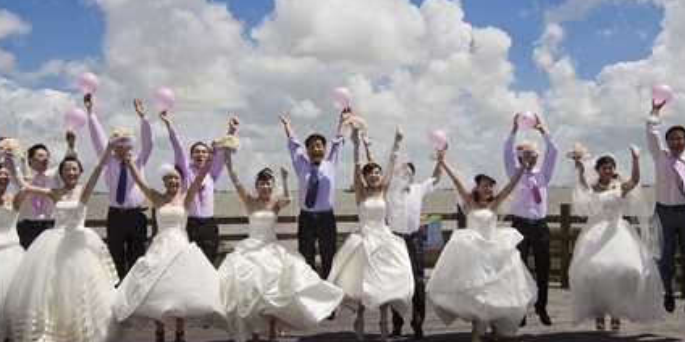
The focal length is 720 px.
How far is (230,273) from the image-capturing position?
7.22 m

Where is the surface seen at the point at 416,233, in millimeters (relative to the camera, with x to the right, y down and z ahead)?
(875, 738, 8690)

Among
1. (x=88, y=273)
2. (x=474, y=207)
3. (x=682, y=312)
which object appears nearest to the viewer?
(x=88, y=273)

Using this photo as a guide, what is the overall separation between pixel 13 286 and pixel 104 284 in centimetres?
81

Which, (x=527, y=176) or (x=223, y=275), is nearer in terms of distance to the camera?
(x=223, y=275)

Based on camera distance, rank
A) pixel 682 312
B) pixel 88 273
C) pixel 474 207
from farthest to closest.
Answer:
pixel 682 312 > pixel 474 207 > pixel 88 273

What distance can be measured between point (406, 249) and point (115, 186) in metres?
3.67

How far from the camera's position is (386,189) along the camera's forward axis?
8.05 m

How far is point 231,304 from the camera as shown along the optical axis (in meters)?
7.13

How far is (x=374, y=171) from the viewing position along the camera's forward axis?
7861 mm

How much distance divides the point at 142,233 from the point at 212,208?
998 millimetres

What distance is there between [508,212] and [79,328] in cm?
508

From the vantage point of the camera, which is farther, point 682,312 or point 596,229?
point 682,312

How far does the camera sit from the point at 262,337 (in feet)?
26.7

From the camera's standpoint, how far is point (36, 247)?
6803mm

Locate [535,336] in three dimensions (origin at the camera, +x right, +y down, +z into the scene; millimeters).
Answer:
(2212, 1893, 8442)

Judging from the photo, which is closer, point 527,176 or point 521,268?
point 521,268

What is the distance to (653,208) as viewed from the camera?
29.2 ft

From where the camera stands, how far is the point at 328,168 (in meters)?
9.07

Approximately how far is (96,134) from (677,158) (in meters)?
7.09

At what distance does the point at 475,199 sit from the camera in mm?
8025

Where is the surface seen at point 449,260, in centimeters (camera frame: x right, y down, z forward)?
(113, 94, 771)

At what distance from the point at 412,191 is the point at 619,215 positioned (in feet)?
7.90
